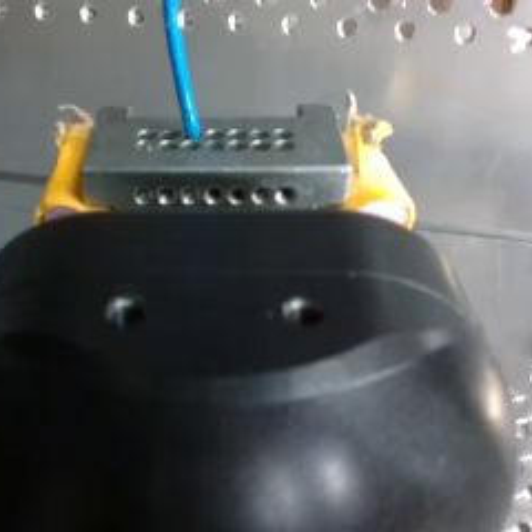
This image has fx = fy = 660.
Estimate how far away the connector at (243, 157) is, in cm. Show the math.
Physical span ≈ 4.7 cm
Edges: (87, 157), (344, 157)
Span in the image = 344 - 87 = 257 px
Depth = focal length · physical span / span in the image = 660 · 4.7 / 257 = 12.1 cm
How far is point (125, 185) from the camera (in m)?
0.12
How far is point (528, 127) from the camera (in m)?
0.23
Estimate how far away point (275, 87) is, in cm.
25.3
